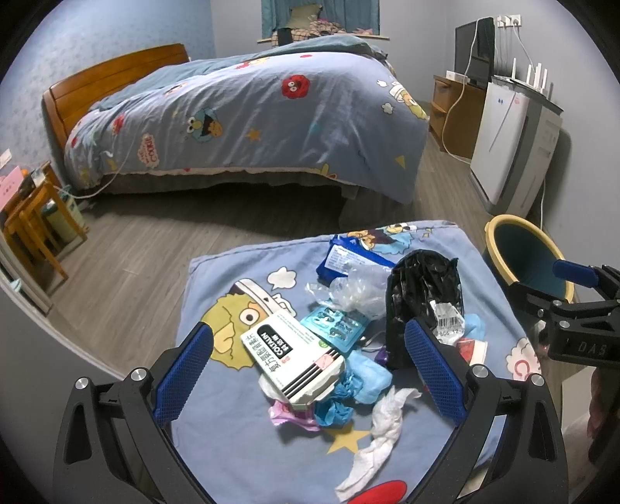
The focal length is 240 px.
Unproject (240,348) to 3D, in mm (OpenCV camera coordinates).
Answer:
(-93, 124, 292)

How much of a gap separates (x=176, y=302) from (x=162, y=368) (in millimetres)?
648

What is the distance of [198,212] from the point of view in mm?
893

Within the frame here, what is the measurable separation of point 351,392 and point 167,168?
938mm

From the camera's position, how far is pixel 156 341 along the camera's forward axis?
1.718ft

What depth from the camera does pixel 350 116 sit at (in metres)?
0.519

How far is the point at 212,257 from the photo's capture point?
1.320ft

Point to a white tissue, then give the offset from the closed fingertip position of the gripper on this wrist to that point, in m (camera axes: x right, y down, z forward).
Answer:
(382, 430), offset (0.076, 0.150, 0.063)

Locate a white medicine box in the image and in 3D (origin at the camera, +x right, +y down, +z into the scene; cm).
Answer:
(293, 359), at (-1.9, 11.2, 24.1)

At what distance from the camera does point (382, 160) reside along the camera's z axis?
1.836 feet

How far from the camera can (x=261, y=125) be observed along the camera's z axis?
0.593m

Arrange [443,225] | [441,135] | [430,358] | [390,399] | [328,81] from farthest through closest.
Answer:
[441,135], [328,81], [443,225], [390,399], [430,358]

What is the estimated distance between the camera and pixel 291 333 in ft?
0.901

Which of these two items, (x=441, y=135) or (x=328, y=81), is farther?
(x=441, y=135)

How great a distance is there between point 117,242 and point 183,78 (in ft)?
3.014

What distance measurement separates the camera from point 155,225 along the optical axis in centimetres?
86.4

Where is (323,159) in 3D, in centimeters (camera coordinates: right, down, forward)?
(3.6, -25.6, 59.3)

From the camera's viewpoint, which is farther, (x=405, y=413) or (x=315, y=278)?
(x=315, y=278)

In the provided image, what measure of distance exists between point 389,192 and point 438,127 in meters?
1.170
